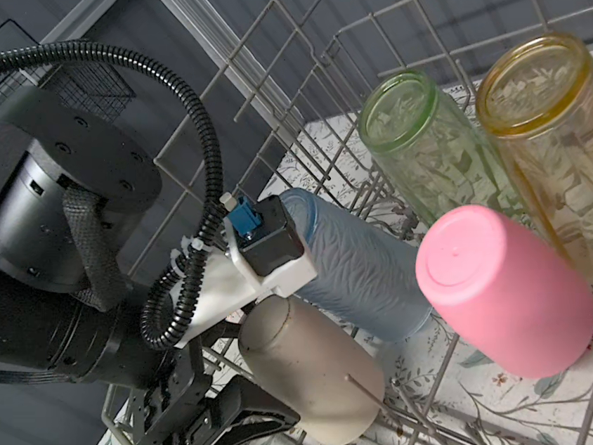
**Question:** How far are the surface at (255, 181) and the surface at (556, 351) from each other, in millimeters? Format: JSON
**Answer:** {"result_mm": 769}

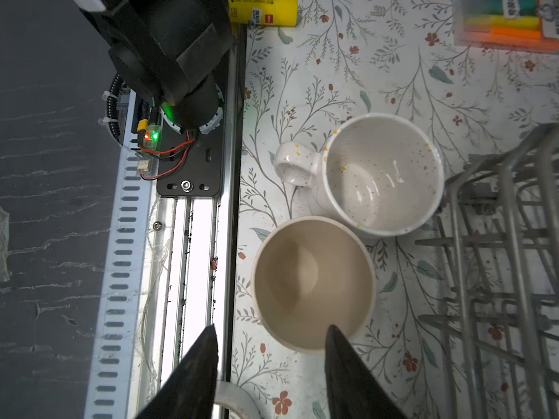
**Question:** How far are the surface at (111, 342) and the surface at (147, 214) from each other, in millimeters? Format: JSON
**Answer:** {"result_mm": 123}

